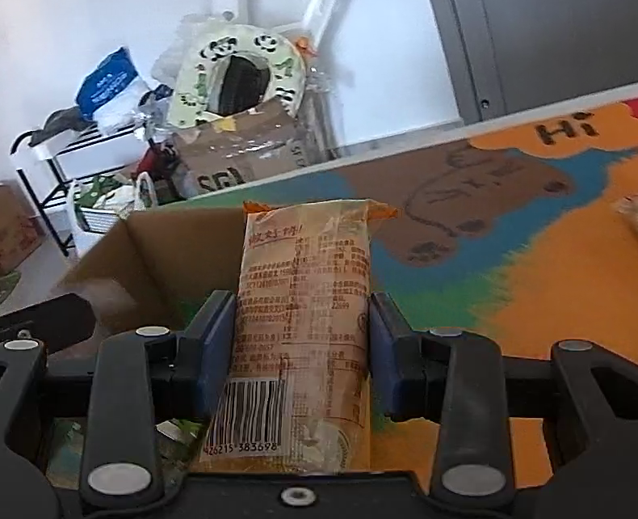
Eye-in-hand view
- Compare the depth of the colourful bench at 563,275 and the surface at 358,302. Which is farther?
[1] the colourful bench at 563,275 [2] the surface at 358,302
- 1
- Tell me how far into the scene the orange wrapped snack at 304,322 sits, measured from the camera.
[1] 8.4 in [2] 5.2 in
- 2
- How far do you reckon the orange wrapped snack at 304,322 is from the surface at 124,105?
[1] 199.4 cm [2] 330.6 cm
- 1
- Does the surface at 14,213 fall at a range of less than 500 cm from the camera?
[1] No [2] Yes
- 2
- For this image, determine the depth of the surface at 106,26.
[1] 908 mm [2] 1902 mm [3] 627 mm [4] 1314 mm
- 2
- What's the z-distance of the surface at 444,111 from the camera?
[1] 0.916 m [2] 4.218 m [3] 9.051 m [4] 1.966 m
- 4
